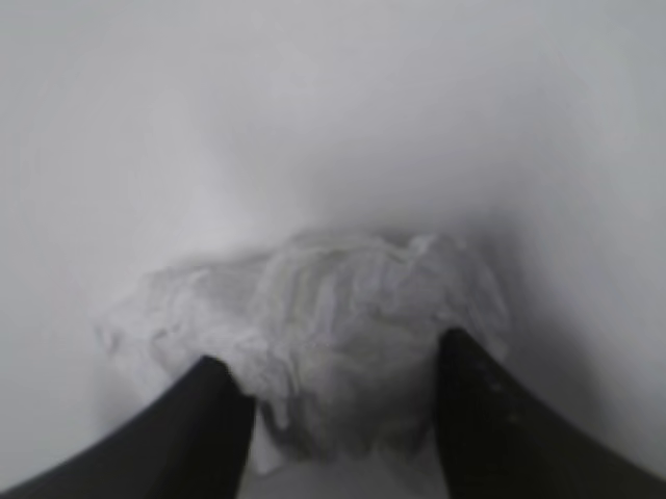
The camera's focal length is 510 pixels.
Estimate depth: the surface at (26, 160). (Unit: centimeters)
13.1 cm
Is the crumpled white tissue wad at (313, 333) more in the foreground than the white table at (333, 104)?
yes
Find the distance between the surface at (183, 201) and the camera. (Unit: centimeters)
12.9 cm
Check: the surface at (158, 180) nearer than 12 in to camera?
yes
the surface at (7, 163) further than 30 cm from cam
no
